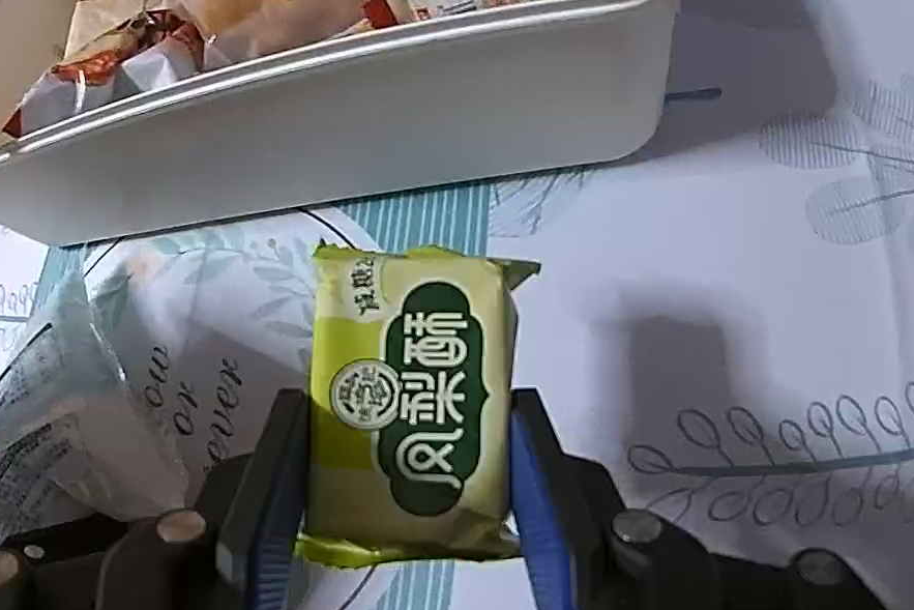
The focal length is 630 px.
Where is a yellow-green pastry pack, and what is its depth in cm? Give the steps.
Position in the image: (410, 399)
Edges: (309, 402), (512, 414)
Span in the image = √((512 - 309)² + (414 - 402)²) = 203 px
Actual span ≈ 3.7 cm
Distance = focal length × actual span / span in the image = 630 × 3.7 / 203 = 11.5 cm
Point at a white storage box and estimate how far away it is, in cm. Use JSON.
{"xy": [322, 109], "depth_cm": 17.4}
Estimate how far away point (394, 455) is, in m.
0.11
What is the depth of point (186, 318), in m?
0.24
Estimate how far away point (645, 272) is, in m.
0.19
